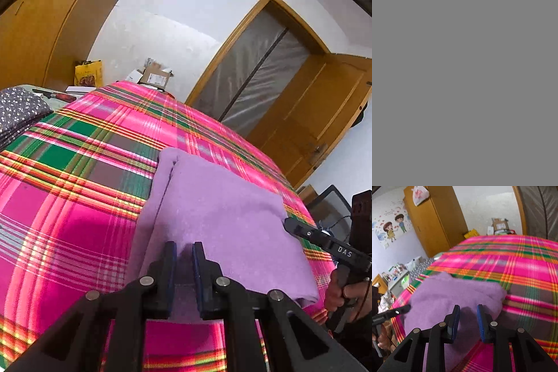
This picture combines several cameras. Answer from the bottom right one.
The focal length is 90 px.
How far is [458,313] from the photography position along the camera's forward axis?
0.338ft

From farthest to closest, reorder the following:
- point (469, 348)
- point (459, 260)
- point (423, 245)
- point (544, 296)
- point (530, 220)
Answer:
point (423, 245), point (530, 220), point (459, 260), point (544, 296), point (469, 348)

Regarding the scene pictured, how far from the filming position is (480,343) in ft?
0.370

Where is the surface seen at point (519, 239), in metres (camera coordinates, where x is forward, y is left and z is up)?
(0.384, -0.294, 0.225)

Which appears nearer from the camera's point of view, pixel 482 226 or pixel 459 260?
pixel 459 260

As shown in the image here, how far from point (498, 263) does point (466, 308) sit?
19.7 cm

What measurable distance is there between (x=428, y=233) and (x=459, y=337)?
55.75 inches

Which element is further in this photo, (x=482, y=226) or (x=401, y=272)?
(x=482, y=226)

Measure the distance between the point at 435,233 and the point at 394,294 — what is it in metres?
1.051

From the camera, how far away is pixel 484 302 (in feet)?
0.397

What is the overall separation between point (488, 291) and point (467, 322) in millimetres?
58

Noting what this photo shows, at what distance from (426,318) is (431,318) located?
1.3cm

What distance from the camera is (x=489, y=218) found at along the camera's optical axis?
110.8 centimetres

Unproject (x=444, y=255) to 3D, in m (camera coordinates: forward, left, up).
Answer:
(0.493, 0.121, 0.138)

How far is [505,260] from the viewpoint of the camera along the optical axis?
10.39 inches

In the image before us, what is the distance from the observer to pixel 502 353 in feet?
0.131

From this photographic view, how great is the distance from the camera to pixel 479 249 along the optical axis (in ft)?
1.288

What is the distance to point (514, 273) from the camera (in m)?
0.207

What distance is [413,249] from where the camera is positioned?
4.942ft

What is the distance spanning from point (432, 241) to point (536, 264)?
138.4cm

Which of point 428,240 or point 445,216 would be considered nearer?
point 445,216

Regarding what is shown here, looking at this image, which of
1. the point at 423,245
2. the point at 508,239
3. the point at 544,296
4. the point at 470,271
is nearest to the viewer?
the point at 544,296

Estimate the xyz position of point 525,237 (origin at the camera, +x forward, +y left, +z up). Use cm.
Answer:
(38.7, -35.0, 25.2)
